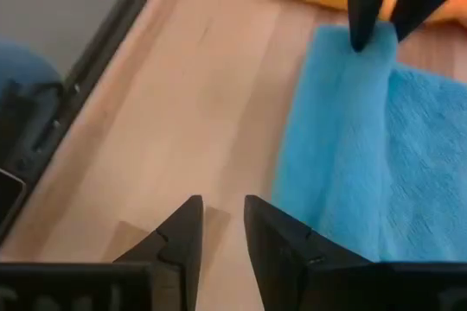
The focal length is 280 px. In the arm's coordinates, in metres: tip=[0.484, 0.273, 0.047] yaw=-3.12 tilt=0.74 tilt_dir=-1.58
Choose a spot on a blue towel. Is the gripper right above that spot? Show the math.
Blue towel: pixel (373, 181)
Going straight down, the gripper lands at: (212, 225)
Offset right in the image ≈ 0.092 m
Offset up in the image ≈ 0.024 m
Image right, in the arm's axes = (cos(yaw), sin(yaw)) = (cos(-3.12), sin(-3.12)) = (-1.000, -0.022)
Image up, in the arm's axes = (-sin(yaw), cos(yaw)) = (0.022, -1.000)
Move = offset right × image right + offset up × image up = 0.092 × (-1.000, -0.022) + 0.024 × (0.022, -1.000) = (-0.091, -0.026) m
Target = tip + move = (0.484, 0.273) + (-0.091, -0.026) = (0.393, 0.247) m
Distance to move = √((-0.091)² + (-0.026)²) = 0.095 m
Lined up (within 0.02 m)? 0.095 ≥ 0.02, so no
